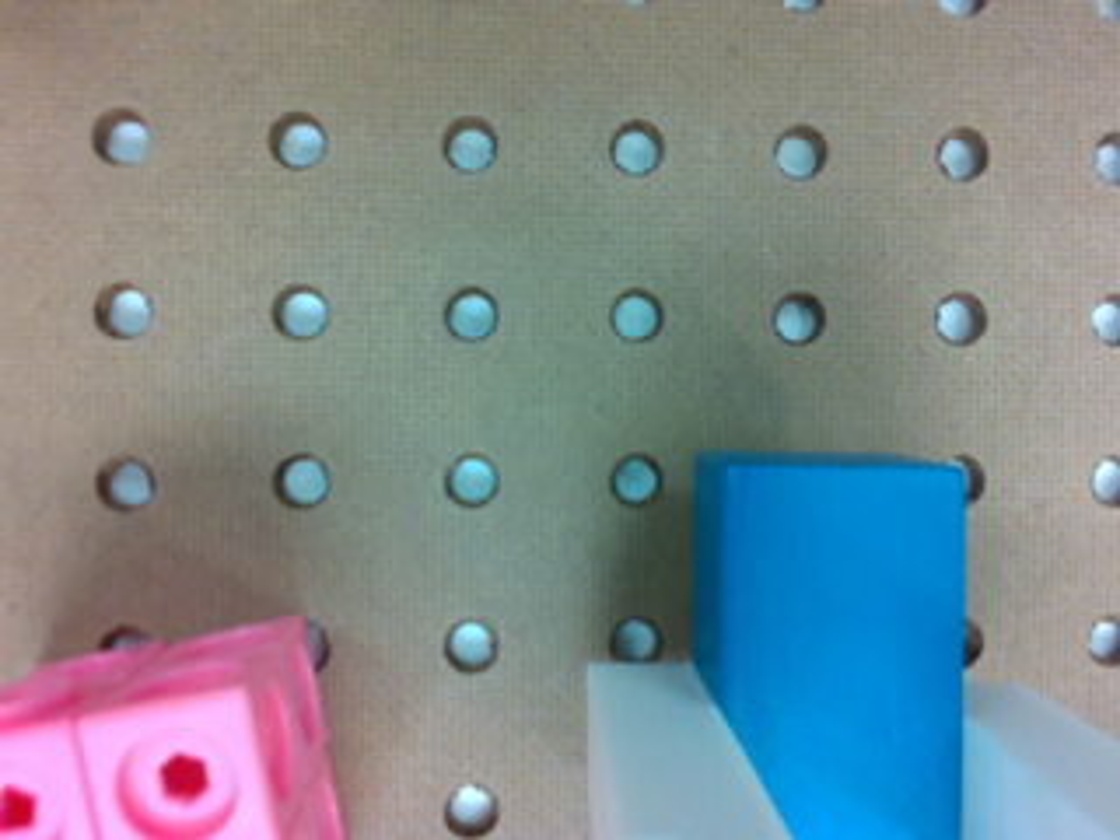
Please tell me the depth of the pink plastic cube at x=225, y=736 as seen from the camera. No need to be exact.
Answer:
Approx. 121 millimeters
